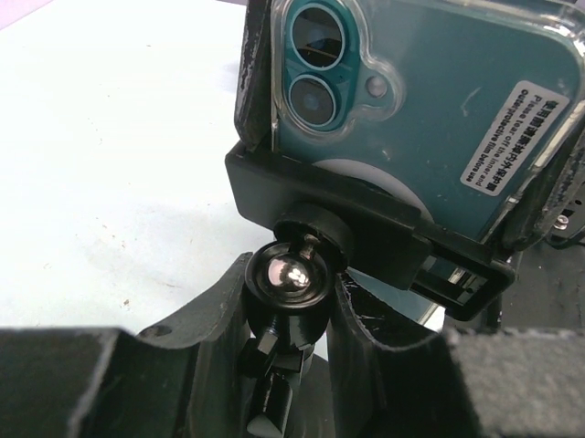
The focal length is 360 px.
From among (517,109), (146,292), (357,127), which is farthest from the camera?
(146,292)

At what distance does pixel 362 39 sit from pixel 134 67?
53.1 cm

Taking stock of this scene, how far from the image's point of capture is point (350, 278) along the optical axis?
11.3cm

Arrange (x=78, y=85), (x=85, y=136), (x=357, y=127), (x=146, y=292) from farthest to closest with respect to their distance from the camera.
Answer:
(x=78, y=85) → (x=85, y=136) → (x=146, y=292) → (x=357, y=127)

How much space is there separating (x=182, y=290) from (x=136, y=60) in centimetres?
39.7

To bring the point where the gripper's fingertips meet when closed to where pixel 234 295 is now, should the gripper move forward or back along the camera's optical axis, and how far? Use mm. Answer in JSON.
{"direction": "back", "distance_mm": 48}

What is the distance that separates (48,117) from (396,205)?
0.497 meters

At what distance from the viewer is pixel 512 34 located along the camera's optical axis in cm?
7.0

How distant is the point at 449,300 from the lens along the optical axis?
0.422 feet

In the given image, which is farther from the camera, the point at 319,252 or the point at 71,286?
the point at 71,286

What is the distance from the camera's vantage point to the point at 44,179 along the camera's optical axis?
38.1 cm

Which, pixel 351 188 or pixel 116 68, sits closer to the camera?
pixel 351 188

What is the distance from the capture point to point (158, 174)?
0.387 m

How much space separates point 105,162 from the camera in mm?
397

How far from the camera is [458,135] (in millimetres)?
88

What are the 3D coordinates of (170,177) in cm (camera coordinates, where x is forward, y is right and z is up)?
(38.4, -13.5, 4.8)

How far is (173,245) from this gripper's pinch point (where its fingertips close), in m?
0.214

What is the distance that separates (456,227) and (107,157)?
1.324ft

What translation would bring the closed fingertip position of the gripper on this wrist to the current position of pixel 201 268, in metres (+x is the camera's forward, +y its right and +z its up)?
(0.168, -0.082, -0.024)

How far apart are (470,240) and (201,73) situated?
496 millimetres

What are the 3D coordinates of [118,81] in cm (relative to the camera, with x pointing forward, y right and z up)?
(49.4, -24.7, 19.6)

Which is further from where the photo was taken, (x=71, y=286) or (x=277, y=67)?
(x=71, y=286)

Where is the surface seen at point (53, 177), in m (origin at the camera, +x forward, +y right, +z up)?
(0.383, -0.262, 0.048)

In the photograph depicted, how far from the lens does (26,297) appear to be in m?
0.299

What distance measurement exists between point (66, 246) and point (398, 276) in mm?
326

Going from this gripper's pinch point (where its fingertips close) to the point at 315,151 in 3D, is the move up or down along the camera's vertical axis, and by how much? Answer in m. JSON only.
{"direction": "up", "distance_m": 0.040}

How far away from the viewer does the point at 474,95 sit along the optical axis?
0.080 meters
